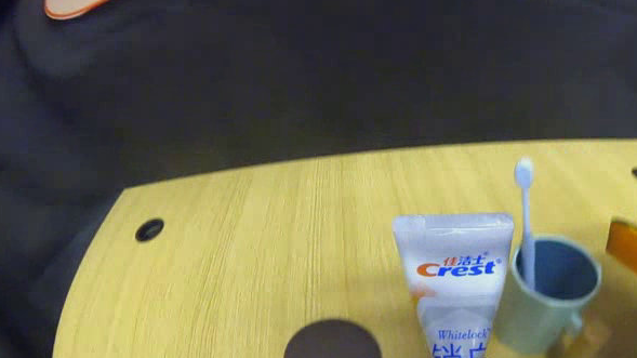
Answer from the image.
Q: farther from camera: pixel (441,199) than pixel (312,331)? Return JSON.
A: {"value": true}
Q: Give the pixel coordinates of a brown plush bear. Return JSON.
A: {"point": null}
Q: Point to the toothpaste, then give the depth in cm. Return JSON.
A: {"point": [456, 302], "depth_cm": 9.2}
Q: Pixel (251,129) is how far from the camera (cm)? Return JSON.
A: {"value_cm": 53.7}
